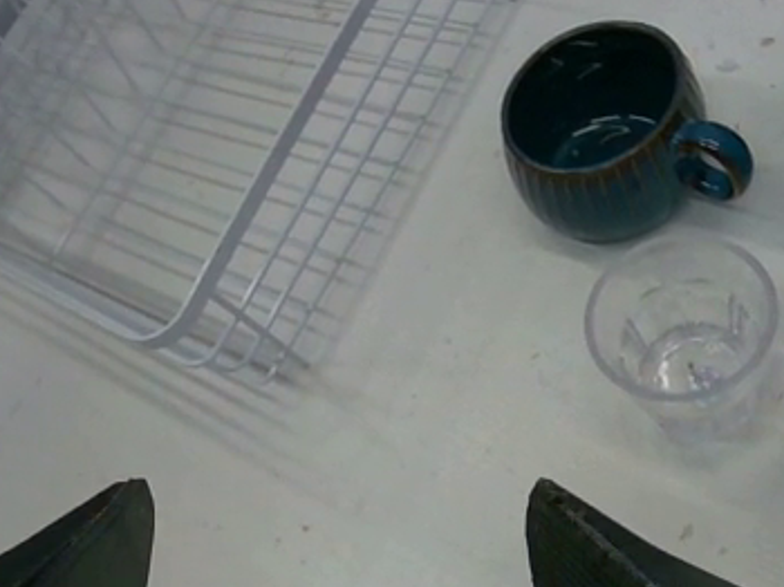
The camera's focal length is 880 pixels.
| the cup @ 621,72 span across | 78 mm |
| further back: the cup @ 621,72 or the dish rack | The dish rack |
